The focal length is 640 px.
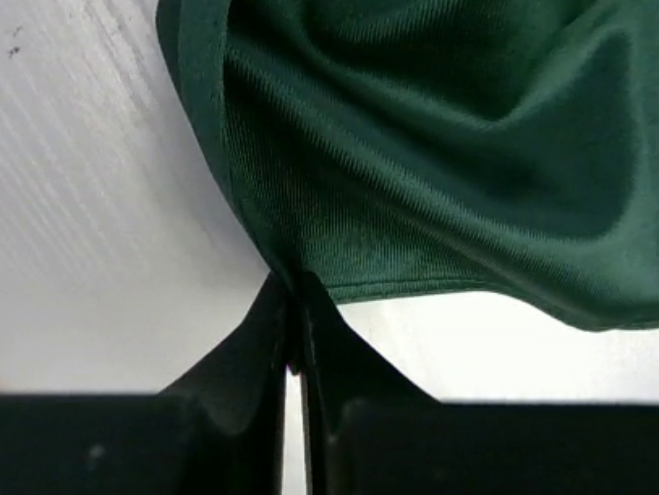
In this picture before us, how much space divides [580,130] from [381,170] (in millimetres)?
43

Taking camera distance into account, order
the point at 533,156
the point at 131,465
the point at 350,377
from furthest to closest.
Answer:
the point at 533,156, the point at 350,377, the point at 131,465

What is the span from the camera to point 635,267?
0.154m

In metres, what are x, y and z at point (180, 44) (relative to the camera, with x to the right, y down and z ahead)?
(-0.027, -0.037, 0.112)

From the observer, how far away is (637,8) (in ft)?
0.398

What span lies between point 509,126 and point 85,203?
9.2 centimetres

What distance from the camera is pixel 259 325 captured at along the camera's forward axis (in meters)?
0.108

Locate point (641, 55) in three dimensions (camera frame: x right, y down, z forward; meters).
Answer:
(0.062, -0.038, 0.126)

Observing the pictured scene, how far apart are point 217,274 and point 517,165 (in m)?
0.073

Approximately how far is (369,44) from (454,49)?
0.66 inches

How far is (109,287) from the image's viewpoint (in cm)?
15.2

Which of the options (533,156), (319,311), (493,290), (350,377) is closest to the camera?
(350,377)

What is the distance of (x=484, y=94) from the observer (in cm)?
12.9

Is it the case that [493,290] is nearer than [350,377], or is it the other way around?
[350,377]

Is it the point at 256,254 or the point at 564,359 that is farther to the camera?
the point at 564,359

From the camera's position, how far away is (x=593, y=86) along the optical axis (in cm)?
12.9

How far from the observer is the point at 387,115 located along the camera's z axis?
0.423ft

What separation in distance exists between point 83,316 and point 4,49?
0.069 meters

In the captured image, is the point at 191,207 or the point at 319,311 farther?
the point at 191,207

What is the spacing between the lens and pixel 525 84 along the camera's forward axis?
0.421 ft

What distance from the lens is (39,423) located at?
3.3 cm

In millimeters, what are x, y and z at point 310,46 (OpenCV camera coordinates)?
(-4, -38, 117)

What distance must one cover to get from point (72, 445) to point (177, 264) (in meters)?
0.120
